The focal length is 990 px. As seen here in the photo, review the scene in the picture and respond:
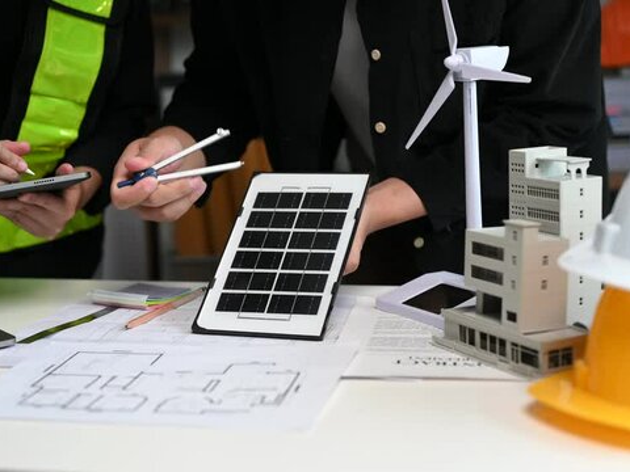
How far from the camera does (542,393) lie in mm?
867

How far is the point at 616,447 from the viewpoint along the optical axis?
80cm

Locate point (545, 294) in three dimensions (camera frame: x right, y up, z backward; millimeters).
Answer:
(222, -56, -952)

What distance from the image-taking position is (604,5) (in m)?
2.58

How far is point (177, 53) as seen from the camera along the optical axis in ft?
9.93

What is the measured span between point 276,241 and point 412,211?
0.88 feet

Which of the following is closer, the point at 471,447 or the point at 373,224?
the point at 471,447

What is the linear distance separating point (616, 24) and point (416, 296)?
5.22ft

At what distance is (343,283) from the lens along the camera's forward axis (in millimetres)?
1480

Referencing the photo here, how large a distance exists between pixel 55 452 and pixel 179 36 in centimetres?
233

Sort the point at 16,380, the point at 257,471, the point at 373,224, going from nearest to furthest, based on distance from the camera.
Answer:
the point at 257,471 < the point at 16,380 < the point at 373,224

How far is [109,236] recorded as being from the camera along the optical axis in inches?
116

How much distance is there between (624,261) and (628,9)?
6.20ft

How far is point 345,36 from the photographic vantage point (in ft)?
5.09

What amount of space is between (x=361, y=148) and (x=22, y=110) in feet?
1.89

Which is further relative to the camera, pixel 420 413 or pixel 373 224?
pixel 373 224

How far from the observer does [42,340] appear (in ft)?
3.73

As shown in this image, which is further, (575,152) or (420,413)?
(575,152)

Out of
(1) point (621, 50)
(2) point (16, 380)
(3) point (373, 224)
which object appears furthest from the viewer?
(1) point (621, 50)

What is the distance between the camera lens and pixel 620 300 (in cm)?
84

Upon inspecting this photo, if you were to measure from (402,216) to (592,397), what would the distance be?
1.87ft

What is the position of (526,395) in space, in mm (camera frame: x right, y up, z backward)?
(196, -147, -911)

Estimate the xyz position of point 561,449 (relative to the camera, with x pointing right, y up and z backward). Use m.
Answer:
(0.20, -0.17, -0.80)
